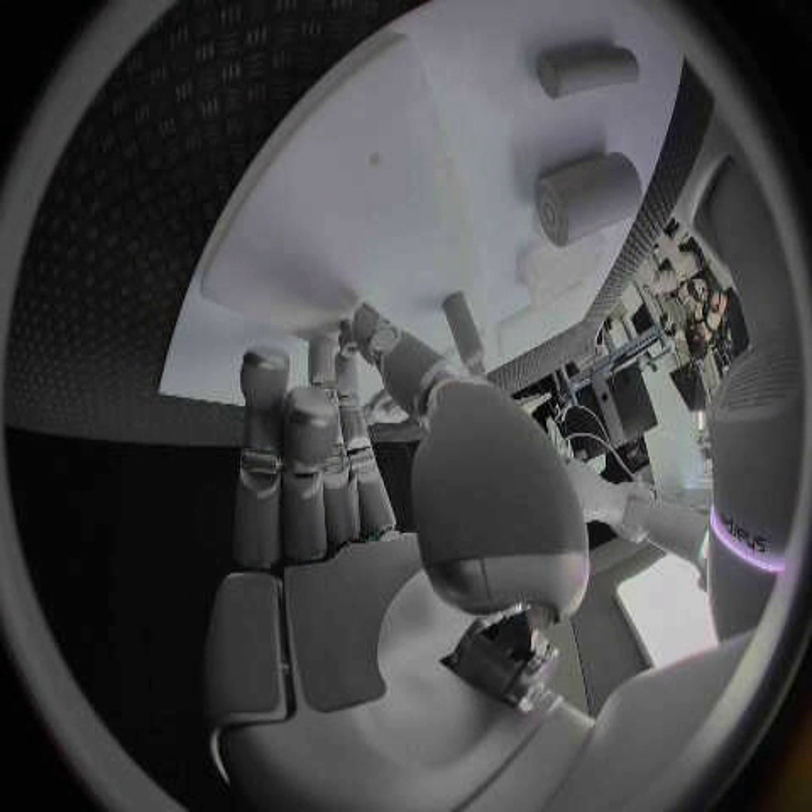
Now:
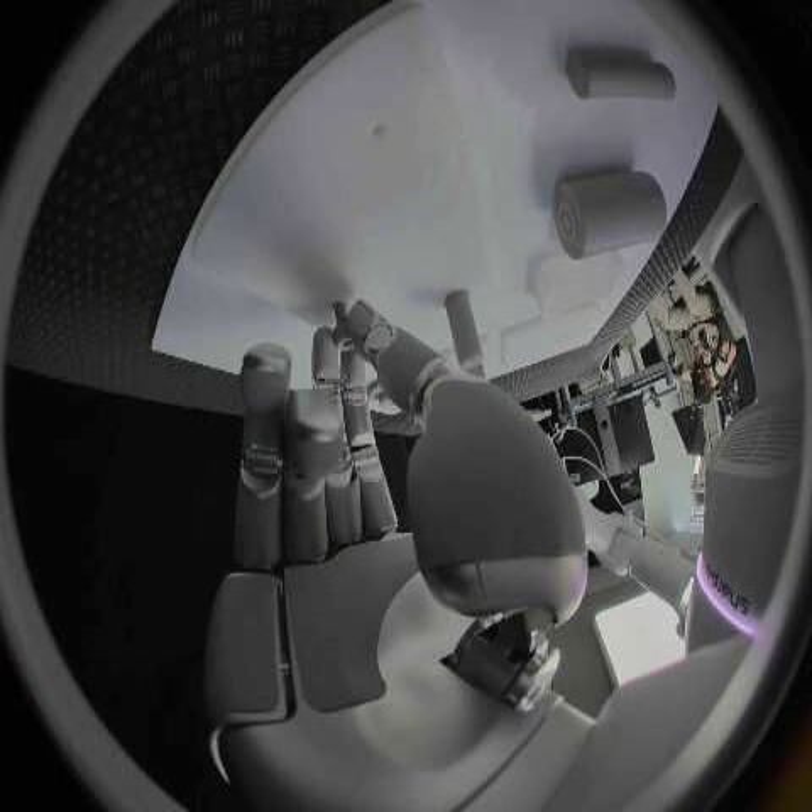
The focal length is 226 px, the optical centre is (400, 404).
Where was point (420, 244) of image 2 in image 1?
[416, 254]
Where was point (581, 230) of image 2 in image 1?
[562, 219]
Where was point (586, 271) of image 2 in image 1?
[570, 255]
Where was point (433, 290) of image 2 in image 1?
[431, 296]
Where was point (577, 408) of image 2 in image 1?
[576, 386]
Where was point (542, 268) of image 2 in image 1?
[529, 258]
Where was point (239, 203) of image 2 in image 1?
[246, 236]
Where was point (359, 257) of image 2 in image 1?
[361, 275]
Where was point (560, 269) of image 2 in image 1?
[547, 258]
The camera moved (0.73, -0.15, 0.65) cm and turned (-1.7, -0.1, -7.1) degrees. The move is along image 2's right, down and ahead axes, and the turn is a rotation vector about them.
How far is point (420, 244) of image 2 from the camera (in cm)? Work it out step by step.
Same point in image 1: (416, 254)
Lens distortion: too large to triangulate
Estimated depth ~ 10.5 cm
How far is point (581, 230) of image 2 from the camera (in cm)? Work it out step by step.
Same point in image 1: (562, 219)
Lens distortion: too large to triangulate
Estimated depth ~ 7.3 cm
